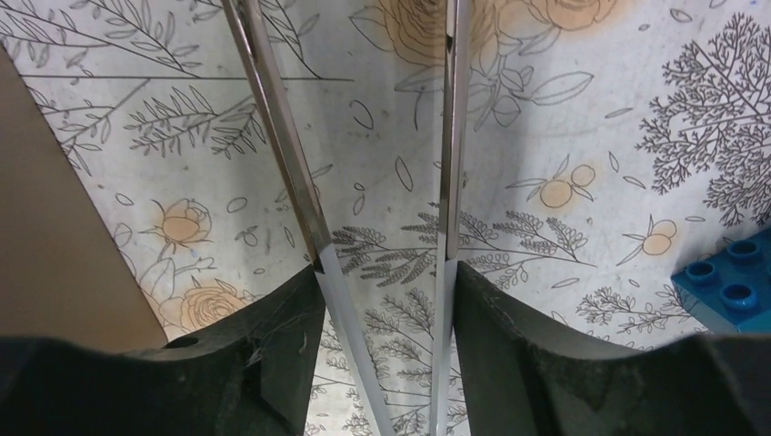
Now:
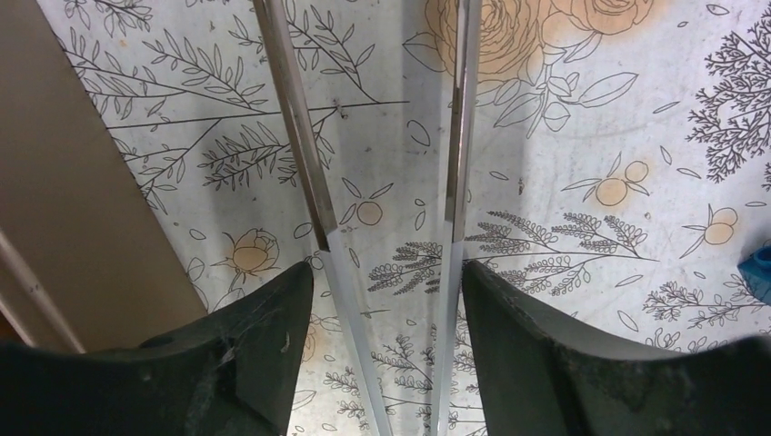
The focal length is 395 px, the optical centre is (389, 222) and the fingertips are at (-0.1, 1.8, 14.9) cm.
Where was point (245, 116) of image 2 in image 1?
[177, 79]
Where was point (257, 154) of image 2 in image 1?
[189, 121]
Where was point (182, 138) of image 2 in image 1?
[106, 95]
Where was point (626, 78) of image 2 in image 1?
[582, 78]
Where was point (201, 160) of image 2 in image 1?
[128, 121]
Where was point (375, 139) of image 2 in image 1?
[316, 117]
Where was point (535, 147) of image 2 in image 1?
[482, 141]
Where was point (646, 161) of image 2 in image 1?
[594, 166]
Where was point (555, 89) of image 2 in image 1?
[508, 82]
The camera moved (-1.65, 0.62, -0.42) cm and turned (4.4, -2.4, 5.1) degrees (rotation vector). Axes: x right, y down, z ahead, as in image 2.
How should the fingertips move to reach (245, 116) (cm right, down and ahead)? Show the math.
Match in image 1: (177, 79)
Lens distortion: small
With the camera's turn undone = (177, 79) rotated by (-4.4, 2.4, -5.1) degrees = (192, 133)
Shift in x = 192 - 245 = -53 px
Pixels from centre = 192 - 389 = -197 px
Depth = (focal length * move right - pixels from centre * move ahead) / shift = (395 * (-1.65) - (-197) * (-0.42)) / (-53) = (-651.75 - 82.74) / (-53) = -734.49 / (-53) = 13.9 cm
Right of the camera = (x - centre x) * depth / focal length = (245 - 389) * 13.9 / 395 = -5.1 cm
Down from the camera = (y - centre y) * depth / focal length = (116 - 222) * 13.9 / 395 = -3.7 cm
Offset = (right, down, depth) - fingertips = (-5.1, -3.7, 13.9) - (-0.1, 1.8, 14.9) = (-5.0, -5.5, -1.0) cm
Between the fingers? no
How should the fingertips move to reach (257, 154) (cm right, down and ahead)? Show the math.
Match in image 1: (189, 121)
Lens distortion: small
With the camera's turn undone = (189, 121) rotated by (-4.4, 2.4, -5.1) degrees = (206, 171)
Shift in x = 206 - 257 = -51 px
Pixels from centre = 206 - 389 = -183 px
Depth = (focal length * move right - pixels from centre * move ahead) / shift = (395 * (-1.65) - (-183) * (-0.42)) / (-51) = (-651.75 - 76.86) / (-51) = -728.61 / (-51) = 14.3 cm
Right of the camera = (x - centre x) * depth / focal length = (257 - 389) * 14.3 / 395 = -4.8 cm
Down from the camera = (y - centre y) * depth / focal length = (154 - 222) * 14.3 / 395 = -2.5 cm
Offset = (right, down, depth) - fingertips = (-4.8, -2.5, 14.3) - (-0.1, 1.8, 14.9) = (-4.7, -4.3, -0.6) cm
Between the fingers? no
